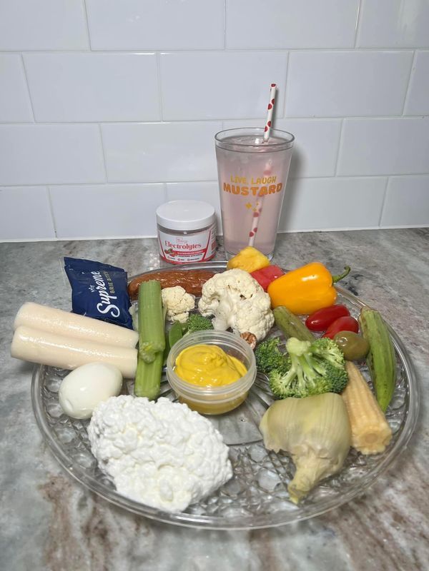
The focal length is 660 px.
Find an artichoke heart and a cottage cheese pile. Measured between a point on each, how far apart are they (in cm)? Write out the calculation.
Artichoke heart: at (308, 437), depth ≈ 50.3 cm
Cottage cheese pile: at (158, 451), depth ≈ 49.2 cm
Offset across the image ≈ 11.4 cm
Depth offset = 50.3 − 49.2 = 1.1 cm
Distance = √(offset across the image² + depth offset²) = √(11.4² + 1.1²) = 11.5 cm
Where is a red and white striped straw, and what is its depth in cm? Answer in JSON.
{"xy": [268, 168], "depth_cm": 72.5}
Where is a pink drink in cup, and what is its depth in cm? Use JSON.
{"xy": [252, 186], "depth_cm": 73.0}
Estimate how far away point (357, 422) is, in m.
0.52
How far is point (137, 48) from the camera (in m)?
0.72
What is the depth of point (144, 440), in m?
0.50
